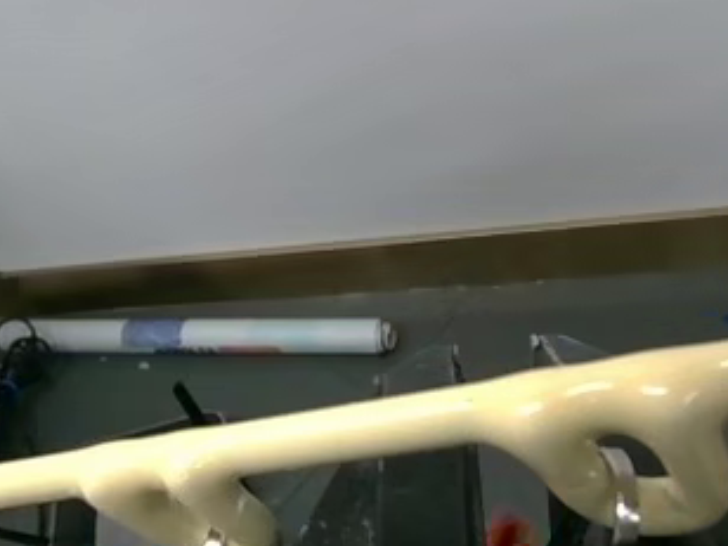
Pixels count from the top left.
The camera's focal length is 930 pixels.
How much farther from the viewer is point (20, 377) than point (455, 447) in meters?

1.173

distance camera point (433, 327)
Answer in meters.

1.083

distance camera point (232, 377)
Answer in meters.

1.151

Estimate the distance between the camera and point (204, 379). Answer in meters.

1.162

From where this photo was taken, how far away is point (251, 341) in meters?

1.146

